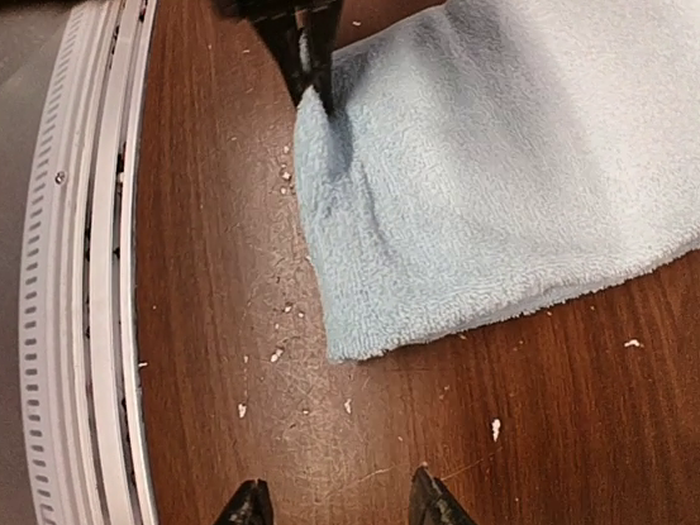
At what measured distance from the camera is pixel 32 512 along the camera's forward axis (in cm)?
21.7

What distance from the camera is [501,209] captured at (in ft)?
0.543

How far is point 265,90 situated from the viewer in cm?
23.1

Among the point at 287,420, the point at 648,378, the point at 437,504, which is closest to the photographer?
the point at 437,504

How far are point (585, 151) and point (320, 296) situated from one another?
0.444 feet

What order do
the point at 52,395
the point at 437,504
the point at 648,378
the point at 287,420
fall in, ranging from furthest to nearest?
the point at 52,395
the point at 287,420
the point at 648,378
the point at 437,504

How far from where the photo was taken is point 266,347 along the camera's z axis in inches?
7.76

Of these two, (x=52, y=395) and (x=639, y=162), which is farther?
(x=52, y=395)

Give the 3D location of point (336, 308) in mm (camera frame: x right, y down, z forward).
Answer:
(-5, 18, 169)

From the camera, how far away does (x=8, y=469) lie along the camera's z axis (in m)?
0.233

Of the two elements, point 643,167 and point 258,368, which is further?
point 258,368

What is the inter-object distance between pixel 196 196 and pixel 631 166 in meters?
0.219

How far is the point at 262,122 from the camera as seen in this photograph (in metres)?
0.227

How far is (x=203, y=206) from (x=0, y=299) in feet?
0.713

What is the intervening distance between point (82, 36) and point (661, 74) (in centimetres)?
45.2

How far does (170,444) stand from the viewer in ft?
0.660

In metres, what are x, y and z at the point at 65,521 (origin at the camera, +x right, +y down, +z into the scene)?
(-0.191, 0.175, 0.207)

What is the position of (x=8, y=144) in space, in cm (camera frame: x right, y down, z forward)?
(-33.2, -11.8, 31.6)

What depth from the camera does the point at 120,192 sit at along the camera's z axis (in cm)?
24.9

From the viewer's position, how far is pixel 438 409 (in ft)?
0.557

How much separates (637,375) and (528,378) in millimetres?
49

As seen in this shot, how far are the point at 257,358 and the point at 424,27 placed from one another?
7.32 inches

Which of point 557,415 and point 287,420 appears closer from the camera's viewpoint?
point 557,415
